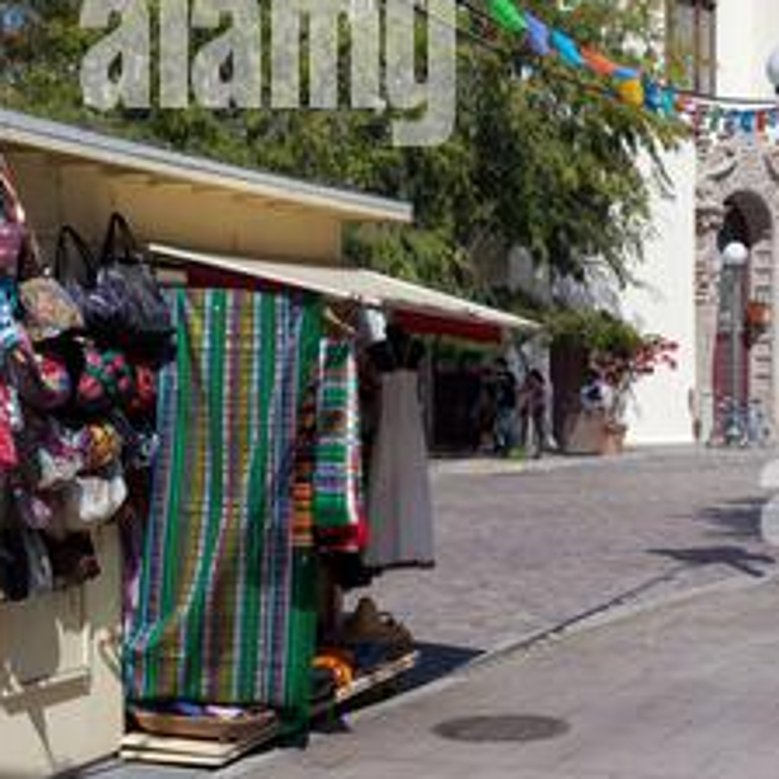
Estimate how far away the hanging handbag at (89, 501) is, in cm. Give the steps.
Opposite edges: (61, 501), (125, 501)
Real span ≈ 28.6 cm
Span in pixels = 125 - 61 = 64 px
Focal length ≈ 2040 px
Distance = focal length · real span / span in pixels = 2040 · 28.6 / 64 = 911.6 cm
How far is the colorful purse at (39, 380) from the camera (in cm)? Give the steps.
Opposite edges: (12, 380), (71, 380)
Real span ≈ 25.1 cm
Span in pixels = 71 - 12 = 59 px
Distance = focal length · real span / span in pixels = 2040 · 25.1 / 59 = 867.9 cm
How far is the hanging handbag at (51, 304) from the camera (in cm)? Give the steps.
Opposite edges: (37, 276), (60, 339)
Real span ≈ 28.6 cm
Span in pixels = √((60 - 37)² + (339 - 276)²) = 67 px
Distance = focal length · real span / span in pixels = 2040 · 28.6 / 67 = 870.8 cm
